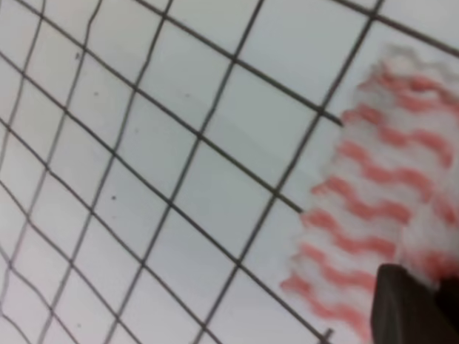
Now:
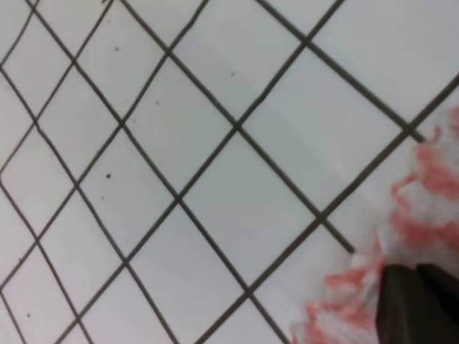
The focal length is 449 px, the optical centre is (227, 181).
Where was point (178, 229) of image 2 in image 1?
[176, 227]
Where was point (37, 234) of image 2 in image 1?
[70, 258]
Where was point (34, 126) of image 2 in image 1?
[47, 171]
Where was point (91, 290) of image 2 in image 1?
[122, 291]
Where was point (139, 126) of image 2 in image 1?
[127, 153]
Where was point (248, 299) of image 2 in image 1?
[239, 269]
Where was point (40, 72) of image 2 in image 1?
[41, 125]
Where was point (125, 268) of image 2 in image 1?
[144, 269]
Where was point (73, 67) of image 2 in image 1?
[66, 116]
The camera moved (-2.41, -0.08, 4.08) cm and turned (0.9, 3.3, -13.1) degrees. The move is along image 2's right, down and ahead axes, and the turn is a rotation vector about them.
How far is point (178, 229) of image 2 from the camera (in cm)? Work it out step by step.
Same point in image 1: (176, 227)
Lens distortion: small
With the camera's turn undone = (176, 227) rotated by (-0.9, -3.3, 13.1) degrees = (140, 219)
Shift in x = 140 - 178 = -38 px
Pixels from centre = 140 - 227 = -87 px
Depth = (focal length * move right - pixels from centre * move ahead) / shift = (449 * (-2.41) - (-87) * 4.08) / (-38) = (-1082.09 - (-354.96)) / (-38) = -727.13 / (-38) = 19.1 cm
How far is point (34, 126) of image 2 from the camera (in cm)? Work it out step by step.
Same point in image 1: (47, 171)
Lens distortion: small
With the camera's turn undone = (47, 171) rotated by (-0.9, -3.3, 13.1) degrees = (23, 133)
Shift in x = 23 - 34 = -11 px
Pixels from centre = 23 - 227 = -204 px
Depth = (focal length * move right - pixels from centre * move ahead) / shift = (449 * (-2.41) - (-204) * 4.08) / (-11) = (-1082.09 - (-832.32)) / (-11) = -249.77 / (-11) = 22.7 cm
